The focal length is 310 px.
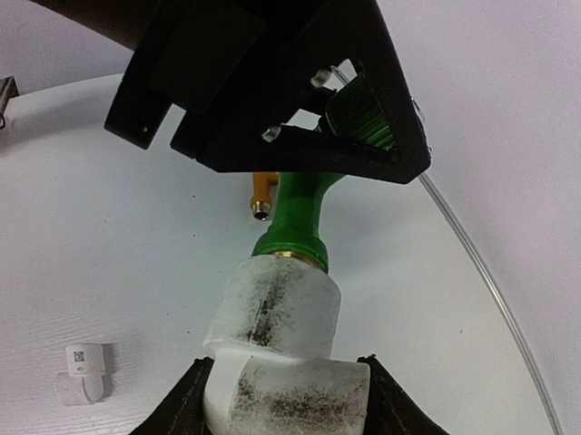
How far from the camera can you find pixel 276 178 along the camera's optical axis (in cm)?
41.4

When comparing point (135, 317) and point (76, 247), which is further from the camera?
point (76, 247)

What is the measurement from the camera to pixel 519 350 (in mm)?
358

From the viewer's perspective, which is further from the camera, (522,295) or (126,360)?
(522,295)

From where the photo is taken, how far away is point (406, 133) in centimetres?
9.7

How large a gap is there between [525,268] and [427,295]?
0.190m

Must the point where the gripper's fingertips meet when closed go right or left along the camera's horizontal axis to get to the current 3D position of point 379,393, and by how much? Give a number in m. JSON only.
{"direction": "right", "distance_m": 0.023}

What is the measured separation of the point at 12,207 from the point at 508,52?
73.9cm

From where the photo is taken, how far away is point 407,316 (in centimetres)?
35.7

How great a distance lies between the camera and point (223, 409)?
2.57 inches

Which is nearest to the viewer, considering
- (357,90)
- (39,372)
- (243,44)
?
(243,44)

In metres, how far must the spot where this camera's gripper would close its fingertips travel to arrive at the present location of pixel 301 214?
0.058

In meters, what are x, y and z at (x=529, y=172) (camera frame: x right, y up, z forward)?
(0.360, 0.066, 0.358)

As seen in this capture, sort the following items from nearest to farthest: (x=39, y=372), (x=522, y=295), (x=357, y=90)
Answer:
(x=357, y=90) → (x=39, y=372) → (x=522, y=295)

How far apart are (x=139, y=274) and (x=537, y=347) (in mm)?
599

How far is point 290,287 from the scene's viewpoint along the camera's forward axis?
0.085 meters

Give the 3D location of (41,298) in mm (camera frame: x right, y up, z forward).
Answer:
(-271, -91, 269)

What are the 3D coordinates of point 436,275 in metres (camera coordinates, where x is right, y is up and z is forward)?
(0.215, -0.081, 0.402)

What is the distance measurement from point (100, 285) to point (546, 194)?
58.9 centimetres

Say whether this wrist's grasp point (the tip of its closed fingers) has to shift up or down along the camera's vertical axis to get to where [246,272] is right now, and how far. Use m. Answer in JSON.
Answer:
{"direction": "up", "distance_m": 0.035}

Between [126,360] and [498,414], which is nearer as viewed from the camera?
[126,360]

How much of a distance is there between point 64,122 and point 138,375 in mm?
415

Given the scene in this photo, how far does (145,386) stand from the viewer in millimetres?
253

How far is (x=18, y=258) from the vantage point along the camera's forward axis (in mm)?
283

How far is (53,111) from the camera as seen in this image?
424 mm

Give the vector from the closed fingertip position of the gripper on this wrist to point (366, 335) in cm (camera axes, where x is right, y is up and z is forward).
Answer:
(9.2, -8.4, 23.9)

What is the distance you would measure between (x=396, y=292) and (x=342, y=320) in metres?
0.087
